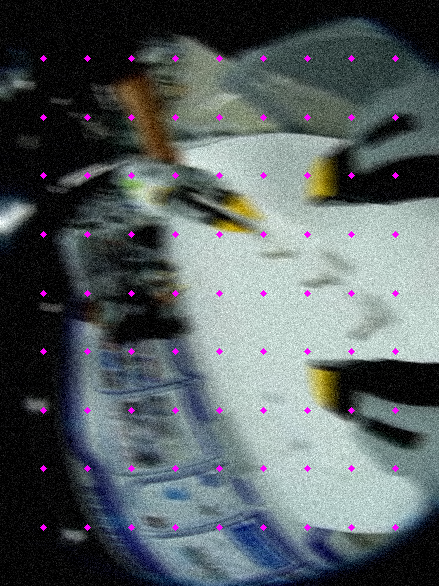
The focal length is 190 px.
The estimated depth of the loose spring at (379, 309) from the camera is 20 cm.
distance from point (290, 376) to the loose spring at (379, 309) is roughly 28 cm
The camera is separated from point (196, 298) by 103 cm.
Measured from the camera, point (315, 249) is 30 cm away.
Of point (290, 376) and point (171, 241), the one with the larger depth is point (171, 241).
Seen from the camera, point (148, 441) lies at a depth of 144 cm.
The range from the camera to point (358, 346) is 24 cm.
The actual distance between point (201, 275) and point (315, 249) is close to 63 cm.
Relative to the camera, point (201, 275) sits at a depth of 87 cm.
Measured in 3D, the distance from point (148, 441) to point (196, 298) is 175 cm.
